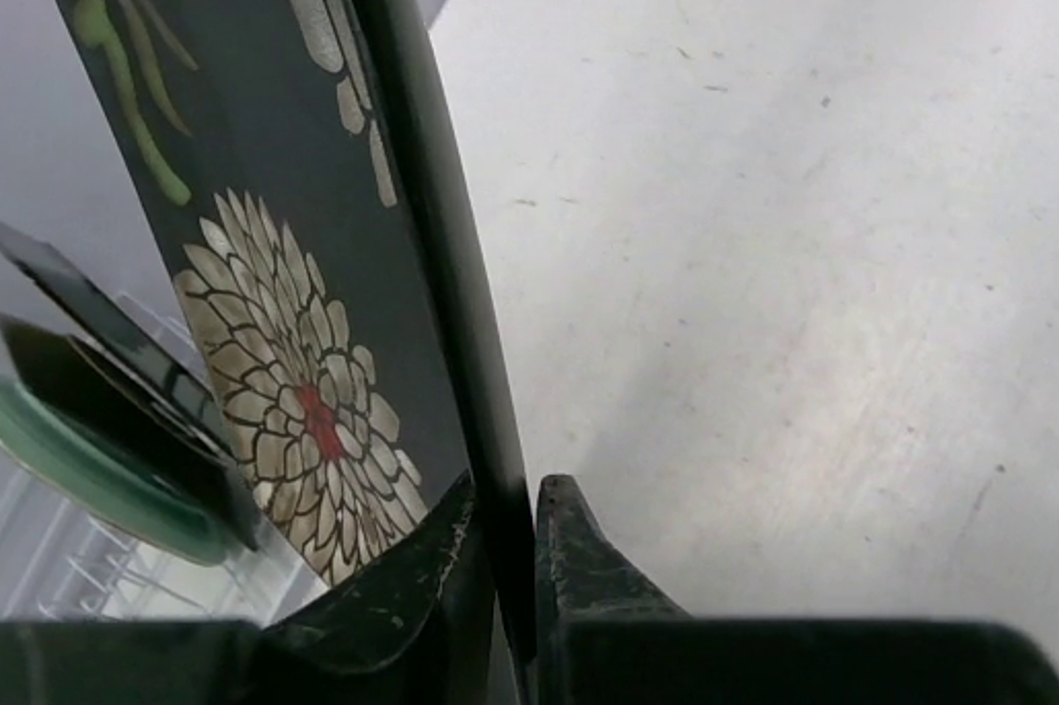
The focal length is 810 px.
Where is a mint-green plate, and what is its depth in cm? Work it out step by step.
Position in the image: (52, 444)
Edges: (69, 496), (106, 441)
Span in the image = sqrt((106 - 69)^2 + (496 - 441)^2) = 66 px
Real span: about 3.6 cm
Distance = focal length * real span / span in the image = 810 * 3.6 / 66 = 44.2 cm
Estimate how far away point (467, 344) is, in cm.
12.7
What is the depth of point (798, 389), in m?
0.344
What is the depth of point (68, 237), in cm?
56.9
